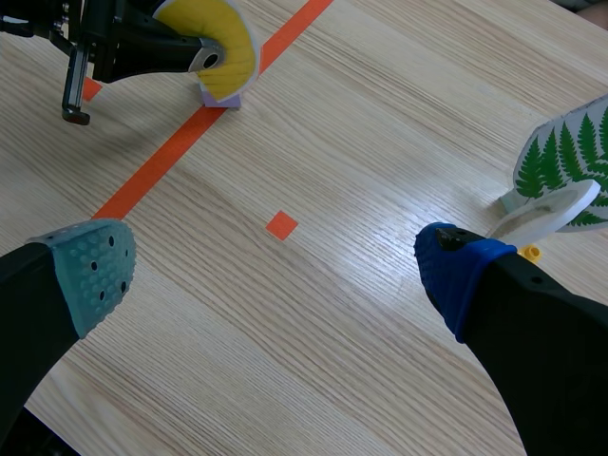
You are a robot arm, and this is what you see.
How far does the spot at pixel column 563, row 408 lie from the point of view of this shot in centimetres?
=> 6.6 centimeters.
Camera-to-spot at pixel column 28, row 197 range in centimetres?
=> Approximately 29.6 centimeters.
Estimate the camera's range to the spot at pixel column 163, row 324. Answer in centimetres.
=> Looks like 27.4 centimeters.
From this vantage point, how far off is the spot at pixel column 421, row 197 in centimetres?
=> Maybe 32.4 centimeters.
